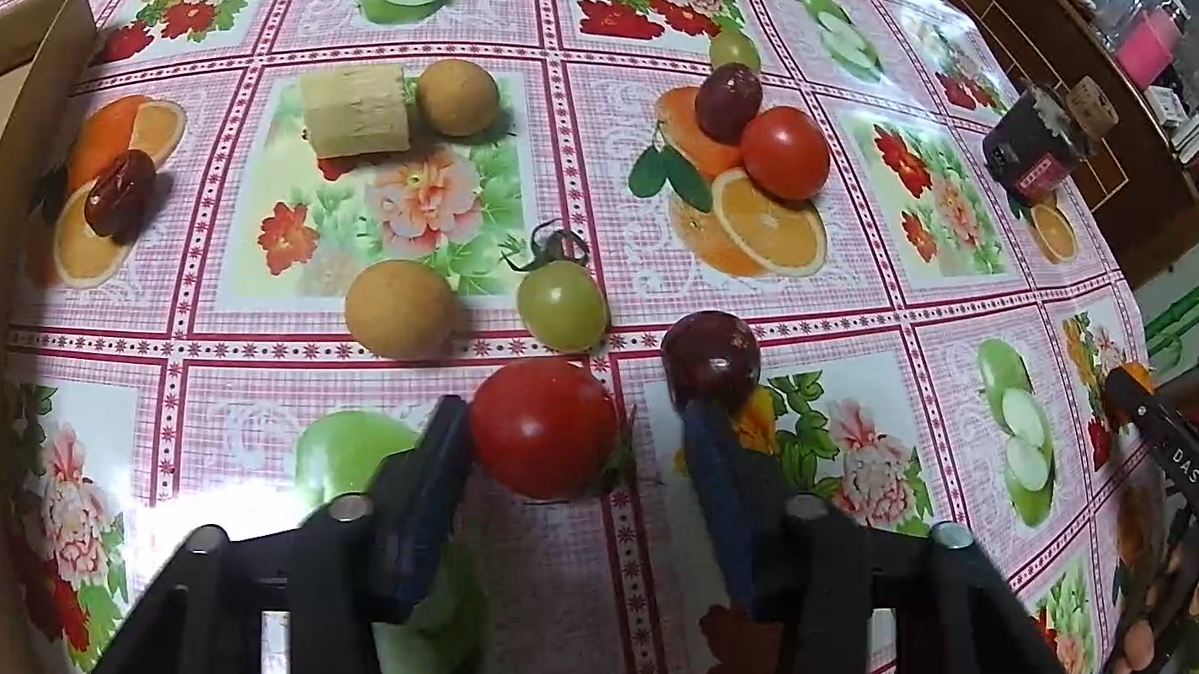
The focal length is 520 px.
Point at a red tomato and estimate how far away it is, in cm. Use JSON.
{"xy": [544, 426], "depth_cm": 10.3}
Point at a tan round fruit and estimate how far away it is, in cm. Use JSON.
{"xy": [401, 308], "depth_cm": 11.7}
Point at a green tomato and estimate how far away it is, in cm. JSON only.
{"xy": [563, 304], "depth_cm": 12.8}
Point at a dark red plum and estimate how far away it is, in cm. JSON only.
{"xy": [710, 363], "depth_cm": 12.3}
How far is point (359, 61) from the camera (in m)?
0.177
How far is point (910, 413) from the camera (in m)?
0.151
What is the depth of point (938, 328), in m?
0.172
